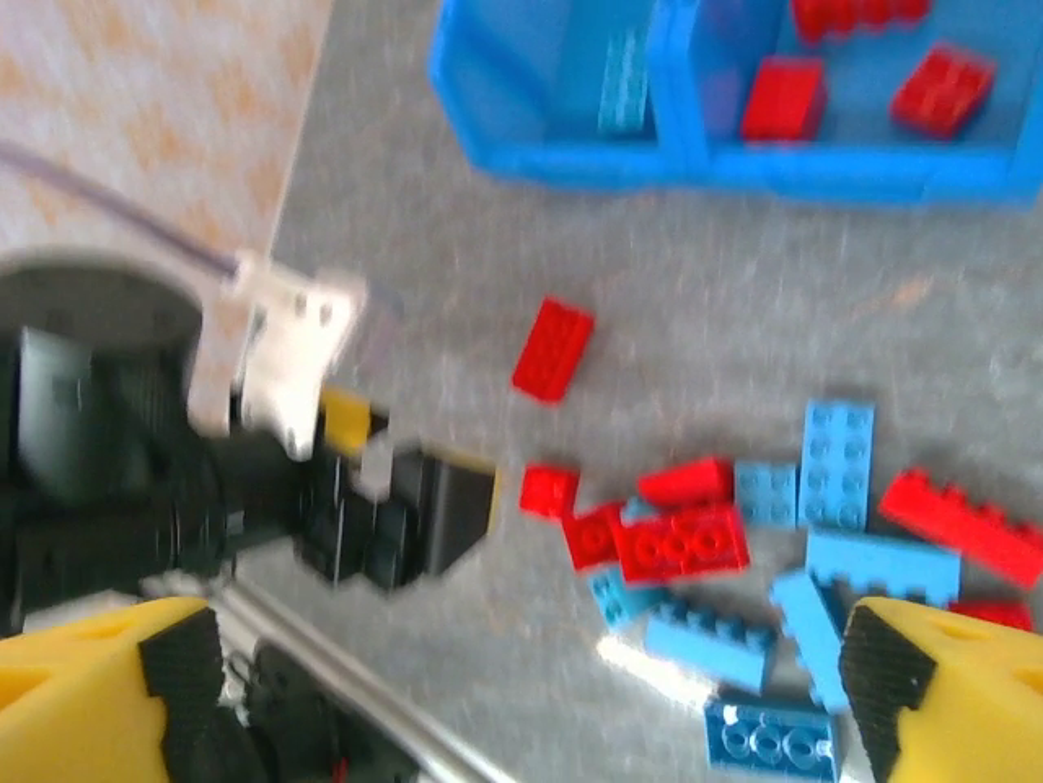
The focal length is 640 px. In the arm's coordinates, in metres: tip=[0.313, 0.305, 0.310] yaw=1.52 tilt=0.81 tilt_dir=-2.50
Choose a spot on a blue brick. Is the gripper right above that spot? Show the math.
Blue brick: pixel (787, 741)
Going straight down, the gripper lands at: (832, 517)
Error right in the image ~ -0.026 m
Error up in the image ~ -0.111 m
Image right, in the arm's axes = (cos(yaw), sin(yaw)) = (cos(1.52), sin(1.52)) = (0.051, 0.999)
Image up, in the arm's axes = (-sin(yaw), cos(yaw)) = (-0.999, 0.051)
Move = error right * image right + error up * image up = -0.026 * (0.051, 0.999) + (-0.111) * (-0.999, 0.051) = (0.110, -0.032) m
Target = tip + move = (0.313, 0.305) + (0.110, -0.032) = (0.423, 0.273) m
Length of the move = sqrt(0.110**2 + (-0.032)**2) = 0.115 m
Lined up (within 0.02 m)? 0.115 >= 0.02, so no
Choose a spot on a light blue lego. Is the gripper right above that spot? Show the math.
Light blue lego: pixel (838, 428)
Going straight down, the gripper lands at: (832, 517)
Error right in the image ~ 0.006 m
Error up in the image ~ 0.045 m
Image right, in the arm's axes = (cos(yaw), sin(yaw)) = (cos(1.52), sin(1.52)) = (0.051, 0.999)
Image up, in the arm's axes = (-sin(yaw), cos(yaw)) = (-0.999, 0.051)
Move = error right * image right + error up * image up = 0.006 * (0.051, 0.999) + 0.045 * (-0.999, 0.051) = (-0.045, 0.008) m
Target = tip + move = (0.313, 0.305) + (-0.045, 0.008) = (0.268, 0.313) m
Length of the move = sqrt((-0.045)**2 + 0.008**2) = 0.046 m
Lined up (within 0.02 m)? 0.046 >= 0.02, so no
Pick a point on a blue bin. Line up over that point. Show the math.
Blue bin: pixel (563, 93)
Going straight down, the gripper lands at: (832, 517)
Error right in the image ~ -0.158 m
Error up in the image ~ 0.287 m
Image right, in the arm's axes = (cos(yaw), sin(yaw)) = (cos(1.52), sin(1.52)) = (0.051, 0.999)
Image up, in the arm's axes = (-sin(yaw), cos(yaw)) = (-0.999, 0.051)
Move = error right * image right + error up * image up = -0.158 * (0.051, 0.999) + 0.287 * (-0.999, 0.051) = (-0.295, -0.143) m
Target = tip + move = (0.313, 0.305) + (-0.295, -0.143) = (0.018, 0.162) m
Length of the move = sqrt((-0.295)**2 + (-0.143)**2) = 0.328 m
Lined up to begin with (within 0.02 m)? 0.328 >= 0.02, so no
